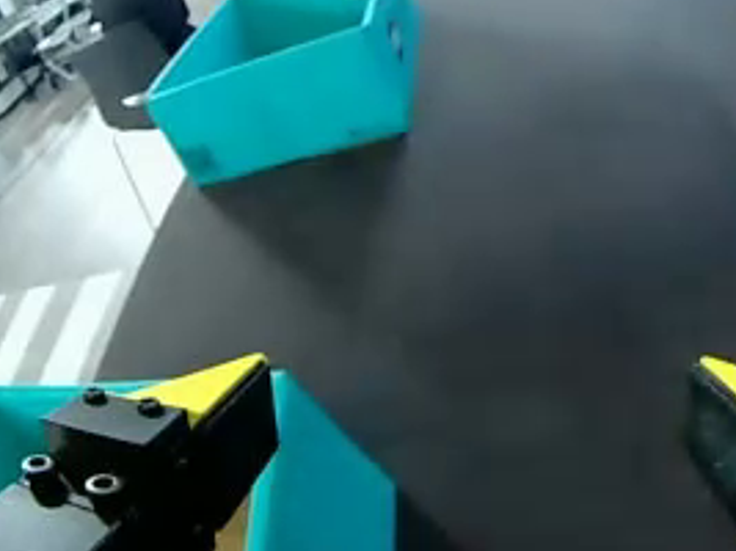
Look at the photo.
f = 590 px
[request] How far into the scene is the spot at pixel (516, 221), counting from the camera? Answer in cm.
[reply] Around 49.4 cm
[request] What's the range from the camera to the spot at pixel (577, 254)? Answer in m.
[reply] Around 0.443 m
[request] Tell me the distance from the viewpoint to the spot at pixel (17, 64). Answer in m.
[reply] Around 4.813 m
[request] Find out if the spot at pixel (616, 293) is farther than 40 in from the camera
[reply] No
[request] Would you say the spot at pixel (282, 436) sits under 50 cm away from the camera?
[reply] Yes
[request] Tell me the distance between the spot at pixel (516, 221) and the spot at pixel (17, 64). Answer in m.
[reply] Around 5.976 m
